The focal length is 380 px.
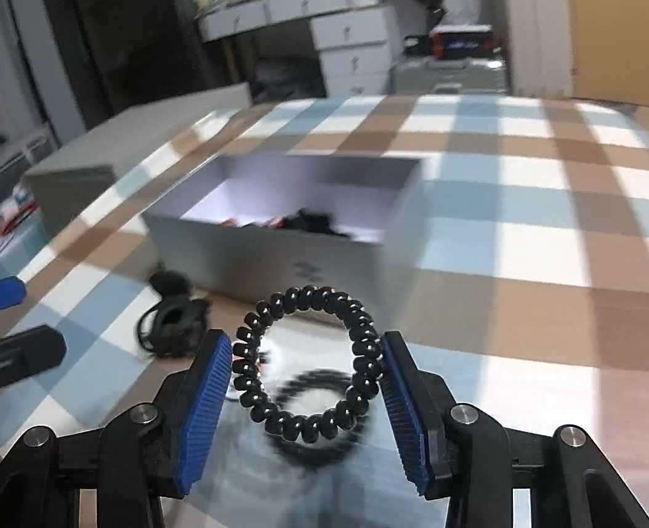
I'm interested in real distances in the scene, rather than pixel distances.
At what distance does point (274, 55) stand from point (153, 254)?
2109mm

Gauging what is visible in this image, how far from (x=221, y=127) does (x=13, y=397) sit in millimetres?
538

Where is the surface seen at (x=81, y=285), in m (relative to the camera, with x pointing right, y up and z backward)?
(-0.230, -0.024, -0.308)

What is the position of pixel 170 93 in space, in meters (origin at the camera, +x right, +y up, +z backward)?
(-0.896, 0.989, -1.934)

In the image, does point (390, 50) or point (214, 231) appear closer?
point (214, 231)

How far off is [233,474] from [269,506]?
0.025 m

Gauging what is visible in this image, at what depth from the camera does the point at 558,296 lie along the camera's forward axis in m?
0.201

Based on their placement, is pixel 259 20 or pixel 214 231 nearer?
pixel 214 231

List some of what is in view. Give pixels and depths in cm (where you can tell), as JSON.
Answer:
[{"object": "open grey box", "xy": [290, 251], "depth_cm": 19.9}, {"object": "white desk", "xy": [302, 11], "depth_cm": 144.4}, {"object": "black coil bracelet", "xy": [308, 362]}, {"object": "checked cloth", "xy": [542, 245], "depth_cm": 23.8}]

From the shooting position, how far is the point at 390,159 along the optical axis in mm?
242

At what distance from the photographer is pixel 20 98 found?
7.292 feet

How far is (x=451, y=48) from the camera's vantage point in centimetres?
120.3

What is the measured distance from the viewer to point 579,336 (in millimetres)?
175

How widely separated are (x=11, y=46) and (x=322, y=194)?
3522mm

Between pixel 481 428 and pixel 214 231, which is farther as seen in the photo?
pixel 214 231

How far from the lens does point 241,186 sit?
32.0 centimetres

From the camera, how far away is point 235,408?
0.187 meters

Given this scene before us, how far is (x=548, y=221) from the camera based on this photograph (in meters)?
0.257
